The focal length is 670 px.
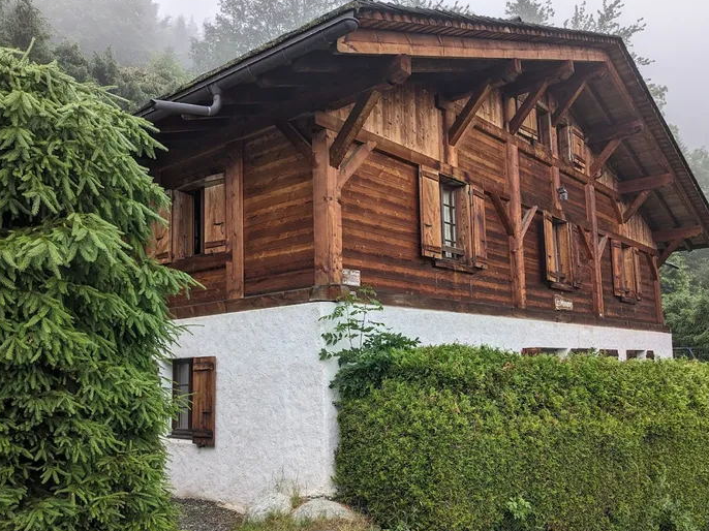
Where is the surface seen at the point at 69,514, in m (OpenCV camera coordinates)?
(-1.86, 1.63, 4.43)

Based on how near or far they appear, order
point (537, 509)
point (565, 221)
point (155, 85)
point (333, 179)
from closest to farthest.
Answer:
point (537, 509), point (333, 179), point (565, 221), point (155, 85)

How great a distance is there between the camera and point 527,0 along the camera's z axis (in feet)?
139

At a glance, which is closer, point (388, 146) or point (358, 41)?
point (358, 41)

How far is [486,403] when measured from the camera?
6437 mm

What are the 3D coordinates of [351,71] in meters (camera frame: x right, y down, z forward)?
(-0.03, -2.16, 7.56)

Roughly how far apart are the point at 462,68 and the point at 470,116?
2.66 ft

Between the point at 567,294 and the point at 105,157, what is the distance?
10.0 metres

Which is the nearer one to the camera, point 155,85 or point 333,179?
point 333,179

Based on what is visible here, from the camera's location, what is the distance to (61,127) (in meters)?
4.66

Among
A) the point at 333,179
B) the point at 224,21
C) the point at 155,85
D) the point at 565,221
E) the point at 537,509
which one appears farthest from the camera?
the point at 224,21

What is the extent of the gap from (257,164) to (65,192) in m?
4.08

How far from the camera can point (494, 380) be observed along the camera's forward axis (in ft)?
21.9

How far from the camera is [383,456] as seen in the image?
21.4 feet

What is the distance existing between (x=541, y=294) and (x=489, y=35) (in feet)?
16.6

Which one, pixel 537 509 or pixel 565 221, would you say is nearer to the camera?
pixel 537 509

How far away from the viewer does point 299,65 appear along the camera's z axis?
22.9 feet

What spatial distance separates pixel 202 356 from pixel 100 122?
459cm

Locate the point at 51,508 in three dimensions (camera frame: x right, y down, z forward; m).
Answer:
(-1.96, 1.58, 4.38)

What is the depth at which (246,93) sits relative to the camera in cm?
757

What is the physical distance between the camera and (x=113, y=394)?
15.6 feet

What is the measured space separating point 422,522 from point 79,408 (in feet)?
10.4

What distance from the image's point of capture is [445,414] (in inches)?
245
